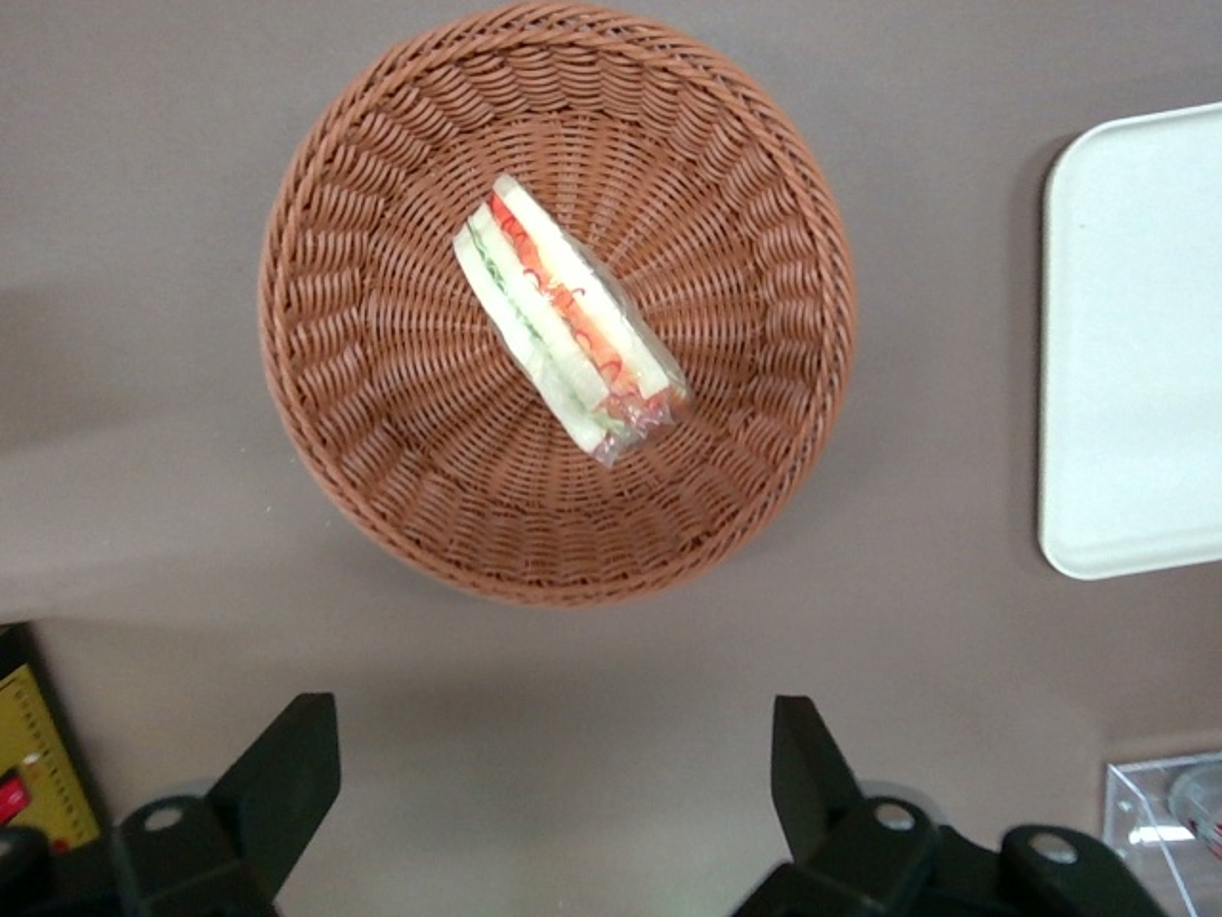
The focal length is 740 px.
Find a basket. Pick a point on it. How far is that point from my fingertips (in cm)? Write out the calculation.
Where the fingertips would meet: at (561, 706), depth ≈ 16.3 cm
Basket: at (638, 134), depth ≈ 37.5 cm
Ahead = object depth − fingertip depth = 37.5 − 16.3 = 21.2 cm
Right of the fingertips ≈ 2.4 cm
Down from the fingertips ≈ -22.2 cm
Straight-line distance = √(ahead² + right² + down²) = √(21.2² + 2.4² + (-22.2)²) = 30.8 cm
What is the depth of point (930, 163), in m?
0.40
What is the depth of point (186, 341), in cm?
41.3
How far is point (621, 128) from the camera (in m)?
0.37
